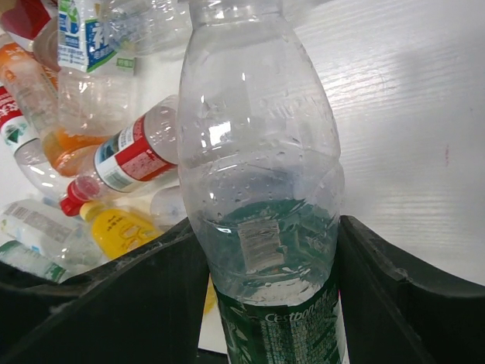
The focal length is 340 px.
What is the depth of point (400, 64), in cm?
25.2
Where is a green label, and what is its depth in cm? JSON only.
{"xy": [276, 334], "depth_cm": 11.4}
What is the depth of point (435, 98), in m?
0.25
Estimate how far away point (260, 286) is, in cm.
11.3
